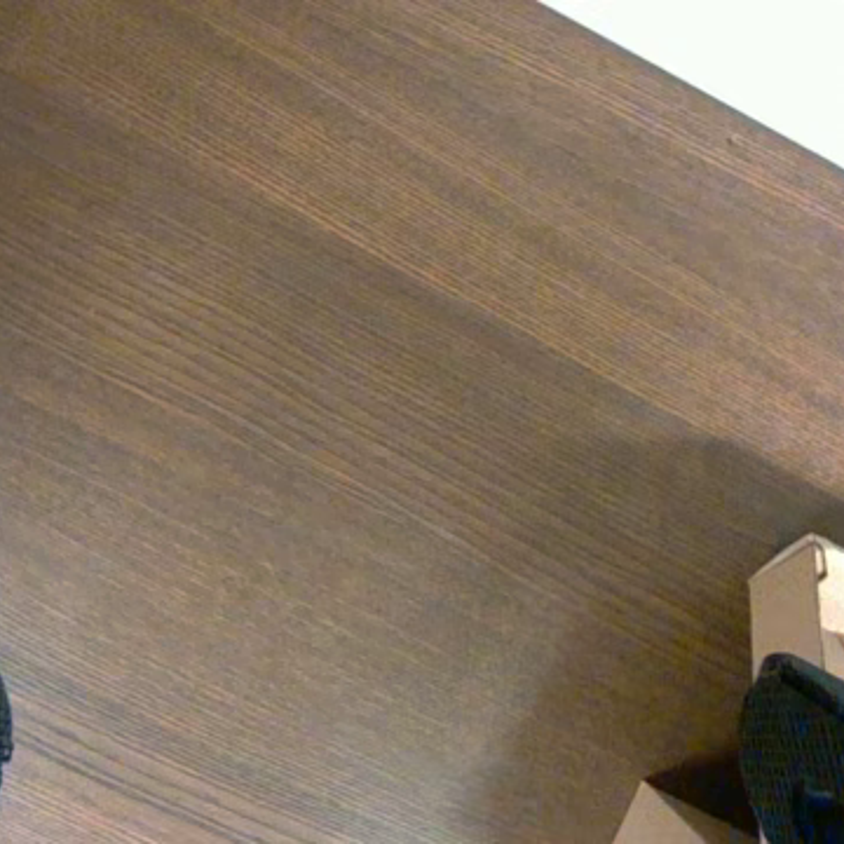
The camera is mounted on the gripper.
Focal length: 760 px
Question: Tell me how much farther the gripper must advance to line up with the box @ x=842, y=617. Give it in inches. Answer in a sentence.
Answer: Along the tool axis, the box @ x=842, y=617 sits beyond the tool tip by 7.6 in.

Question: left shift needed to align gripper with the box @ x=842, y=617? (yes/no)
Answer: No.

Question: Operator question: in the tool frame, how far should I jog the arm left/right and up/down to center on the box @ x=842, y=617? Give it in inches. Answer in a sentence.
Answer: In the tool frame, pointing the fingers straight at the box @ x=842, y=617 calls for a shift of 7.9 in right and 6.0 in down.

